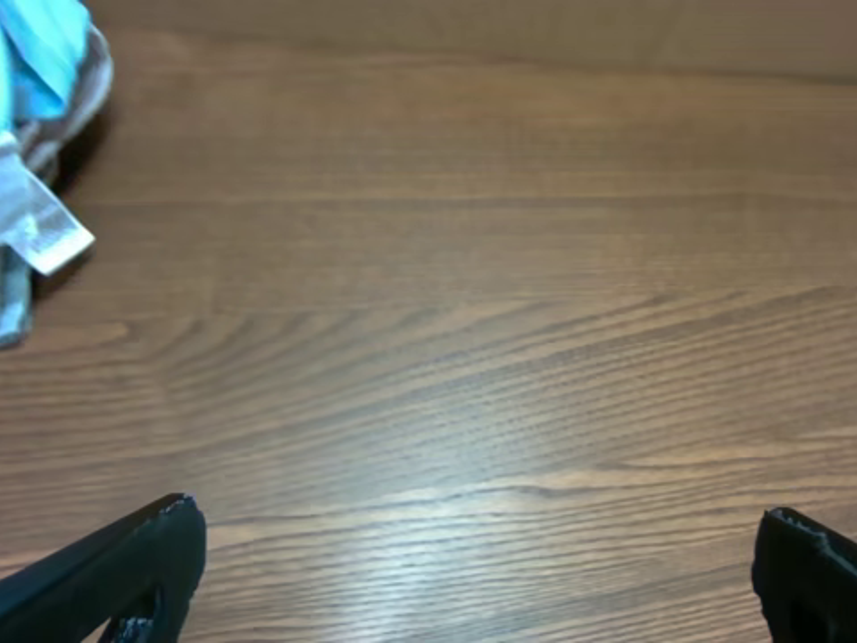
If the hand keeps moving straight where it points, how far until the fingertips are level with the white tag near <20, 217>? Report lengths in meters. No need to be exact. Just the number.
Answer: 0.19
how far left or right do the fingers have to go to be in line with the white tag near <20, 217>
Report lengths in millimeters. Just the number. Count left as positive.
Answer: 218
